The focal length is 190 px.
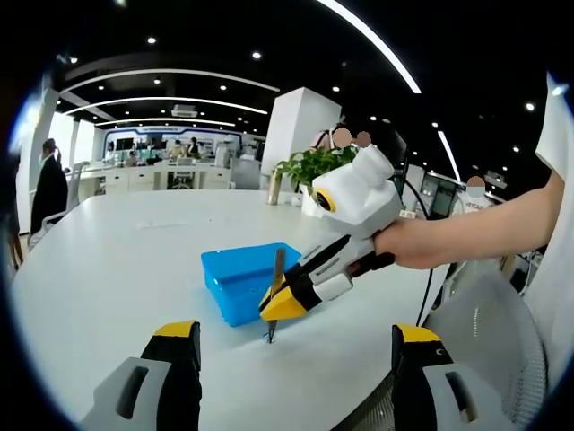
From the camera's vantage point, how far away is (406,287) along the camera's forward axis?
15.18 inches

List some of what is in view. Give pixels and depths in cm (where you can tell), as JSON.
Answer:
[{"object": "blue container", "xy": [243, 279], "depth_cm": 31.6}, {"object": "worktop", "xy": [117, 270]}]

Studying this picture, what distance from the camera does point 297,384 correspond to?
0.518ft

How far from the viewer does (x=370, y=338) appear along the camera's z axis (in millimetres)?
238

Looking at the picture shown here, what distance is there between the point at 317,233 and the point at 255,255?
0.342 metres

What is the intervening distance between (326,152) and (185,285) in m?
0.721

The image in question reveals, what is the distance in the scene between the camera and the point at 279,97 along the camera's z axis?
2.892 m

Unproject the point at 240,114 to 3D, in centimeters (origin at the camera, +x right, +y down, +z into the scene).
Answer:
(-154.1, -320.7, 417.3)

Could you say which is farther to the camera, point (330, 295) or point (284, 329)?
point (284, 329)

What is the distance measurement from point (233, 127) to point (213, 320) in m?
5.559

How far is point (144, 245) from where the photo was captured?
337mm

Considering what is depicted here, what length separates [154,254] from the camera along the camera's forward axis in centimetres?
31.8

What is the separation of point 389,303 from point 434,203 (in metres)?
5.756

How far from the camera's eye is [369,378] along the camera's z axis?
169mm

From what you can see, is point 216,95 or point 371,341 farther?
point 216,95

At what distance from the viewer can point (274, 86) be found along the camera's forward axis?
2.732 m

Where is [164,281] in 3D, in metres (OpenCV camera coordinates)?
(-0.230, 0.082, 0.259)

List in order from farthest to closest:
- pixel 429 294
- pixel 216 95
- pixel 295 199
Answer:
pixel 216 95 → pixel 295 199 → pixel 429 294
